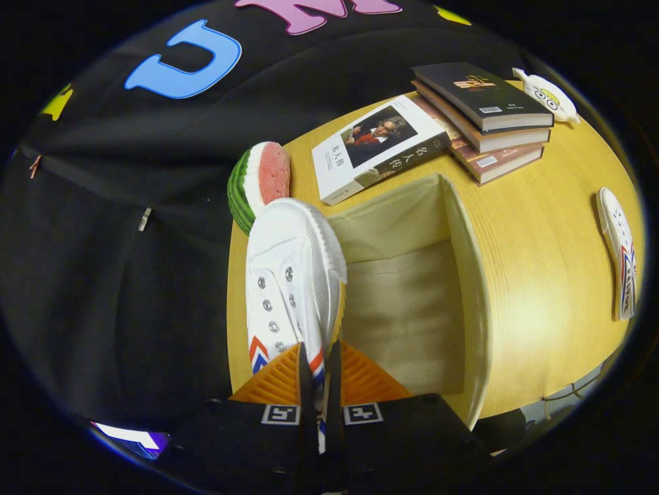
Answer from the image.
Point to a white shoe.
(288, 274)
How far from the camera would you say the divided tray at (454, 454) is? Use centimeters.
no divided tray in this image
whats closer to the camera the spot at pixel (436, 257) or the white book
the spot at pixel (436, 257)
What is the distance between the camera and the spot at pixel (368, 158)? Use centimeters.
37 centimetres
Give a pixel on the watermelon slice toy, and its distance along the optical axis in centimeters.
(257, 183), 43 centimetres
How far is the spot at pixel (406, 247) from me, looking through this camera? Use centimeters.
31 centimetres
